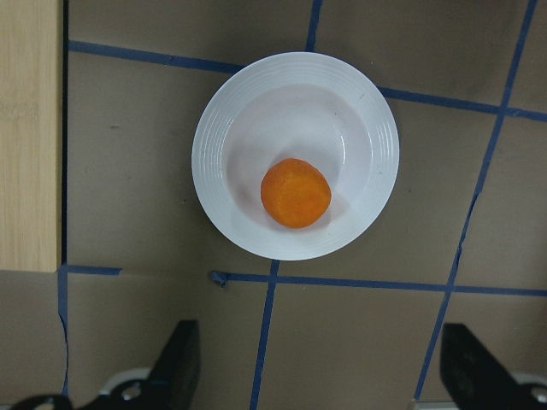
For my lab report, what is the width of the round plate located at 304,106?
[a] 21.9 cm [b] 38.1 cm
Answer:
a
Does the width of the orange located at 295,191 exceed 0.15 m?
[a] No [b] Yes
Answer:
a
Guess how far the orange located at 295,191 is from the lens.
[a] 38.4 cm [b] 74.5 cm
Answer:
a
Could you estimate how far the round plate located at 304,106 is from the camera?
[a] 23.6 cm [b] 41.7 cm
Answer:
b
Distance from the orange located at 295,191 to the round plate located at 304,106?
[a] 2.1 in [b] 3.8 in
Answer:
b
